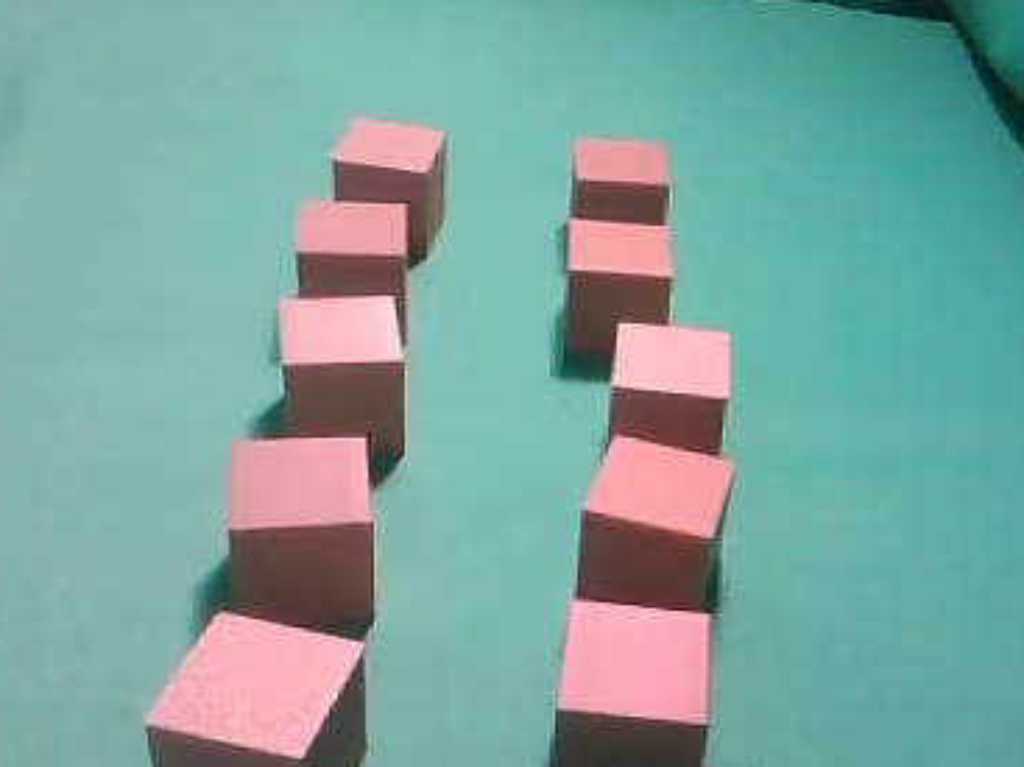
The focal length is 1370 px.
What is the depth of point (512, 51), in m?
0.589
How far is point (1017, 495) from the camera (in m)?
0.381
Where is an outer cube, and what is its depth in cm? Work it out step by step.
Position in the image: (297, 511)
Opposite edges: (230, 531), (375, 531)
Span in pixels = 375 - 230 = 145 px
Actual span ≈ 3.0 cm
Distance = focal length × actual span / span in pixels = 1370 × 3.0 / 145 = 28.3 cm
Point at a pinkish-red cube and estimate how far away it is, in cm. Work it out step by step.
Position in the image: (383, 163)
Opposite edges: (336, 188), (445, 188)
Span in pixels = 445 - 336 = 109 px
Actual span ≈ 3.4 cm
Distance = focal length × actual span / span in pixels = 1370 × 3.4 / 109 = 42.7 cm
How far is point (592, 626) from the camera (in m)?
0.277
